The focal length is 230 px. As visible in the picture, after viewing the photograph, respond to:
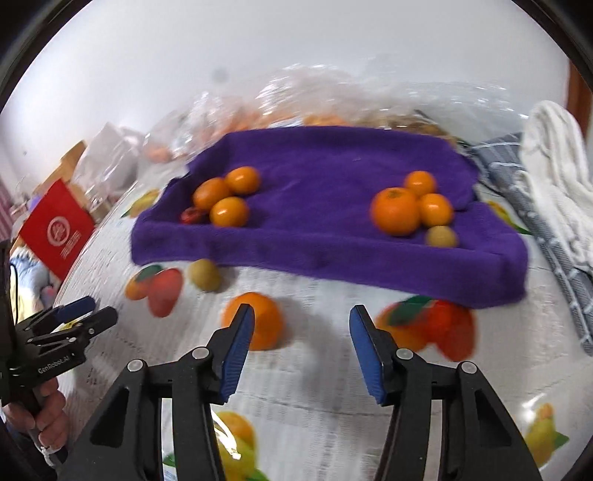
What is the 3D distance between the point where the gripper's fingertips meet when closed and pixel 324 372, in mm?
42

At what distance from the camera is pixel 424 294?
150 millimetres

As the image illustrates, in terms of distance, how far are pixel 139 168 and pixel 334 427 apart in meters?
0.57

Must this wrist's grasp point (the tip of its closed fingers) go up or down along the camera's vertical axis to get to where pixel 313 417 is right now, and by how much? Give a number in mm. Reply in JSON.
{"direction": "down", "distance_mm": 63}

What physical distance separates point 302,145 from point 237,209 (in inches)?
6.14

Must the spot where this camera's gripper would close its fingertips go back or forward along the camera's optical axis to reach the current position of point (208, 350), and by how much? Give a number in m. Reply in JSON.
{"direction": "back", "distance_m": 0.054}

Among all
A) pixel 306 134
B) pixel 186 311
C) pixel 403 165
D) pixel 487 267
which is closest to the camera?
pixel 487 267

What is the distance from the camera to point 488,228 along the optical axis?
14.1 cm

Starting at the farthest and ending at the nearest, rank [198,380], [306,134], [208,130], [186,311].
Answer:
[208,130]
[306,134]
[186,311]
[198,380]

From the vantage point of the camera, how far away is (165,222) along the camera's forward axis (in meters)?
0.21

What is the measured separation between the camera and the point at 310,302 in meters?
0.16

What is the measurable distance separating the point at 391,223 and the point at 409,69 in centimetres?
27.4

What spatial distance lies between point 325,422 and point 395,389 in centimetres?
7.4

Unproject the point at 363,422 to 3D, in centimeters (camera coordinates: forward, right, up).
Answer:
(10.4, 3.7, -10.2)

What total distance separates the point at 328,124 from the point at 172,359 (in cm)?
35.7

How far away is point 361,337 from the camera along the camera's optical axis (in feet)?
0.31

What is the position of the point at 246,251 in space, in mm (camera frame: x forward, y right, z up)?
(173, -42, 1)

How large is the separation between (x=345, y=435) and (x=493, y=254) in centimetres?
15.5

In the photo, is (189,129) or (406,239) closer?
(406,239)

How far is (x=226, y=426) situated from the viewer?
0.357ft

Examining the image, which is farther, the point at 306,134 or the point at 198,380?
the point at 306,134

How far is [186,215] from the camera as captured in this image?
8.29 inches

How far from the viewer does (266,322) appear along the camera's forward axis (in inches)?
5.15

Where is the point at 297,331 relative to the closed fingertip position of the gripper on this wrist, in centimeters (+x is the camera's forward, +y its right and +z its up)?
(2.1, -0.3, -1.8)

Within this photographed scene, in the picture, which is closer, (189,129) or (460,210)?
(460,210)

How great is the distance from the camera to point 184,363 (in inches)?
2.63

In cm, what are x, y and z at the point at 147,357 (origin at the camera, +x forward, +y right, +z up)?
(14.2, -12.7, -8.8)
